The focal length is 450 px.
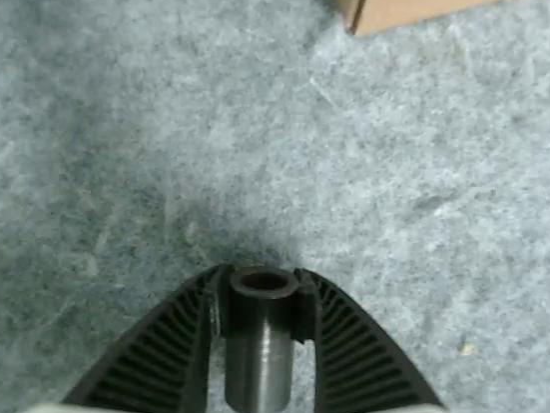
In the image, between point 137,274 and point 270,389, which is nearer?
point 270,389

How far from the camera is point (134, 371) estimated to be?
8.5 centimetres

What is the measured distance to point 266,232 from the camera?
0.435 feet

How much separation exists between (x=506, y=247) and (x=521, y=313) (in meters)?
0.019

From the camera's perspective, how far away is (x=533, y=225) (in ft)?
0.431

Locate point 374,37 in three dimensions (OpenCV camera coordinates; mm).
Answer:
(31, -53, 140)

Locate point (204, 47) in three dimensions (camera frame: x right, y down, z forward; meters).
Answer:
(-0.022, -0.050, 0.141)

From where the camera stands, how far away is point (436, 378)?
0.125m

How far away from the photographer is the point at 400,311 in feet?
0.423

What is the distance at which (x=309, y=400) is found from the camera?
0.125 metres

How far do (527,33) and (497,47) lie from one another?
11mm

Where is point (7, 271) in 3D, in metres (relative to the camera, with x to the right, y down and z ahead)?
(-0.077, 0.019, 0.133)

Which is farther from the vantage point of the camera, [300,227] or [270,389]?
[300,227]

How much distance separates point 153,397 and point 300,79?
9.8 centimetres

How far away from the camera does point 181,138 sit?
13.7 cm

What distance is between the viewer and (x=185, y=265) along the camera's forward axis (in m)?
0.132

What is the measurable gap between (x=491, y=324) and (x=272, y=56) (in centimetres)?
10.2

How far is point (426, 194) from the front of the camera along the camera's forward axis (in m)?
0.133

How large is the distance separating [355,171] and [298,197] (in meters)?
0.019
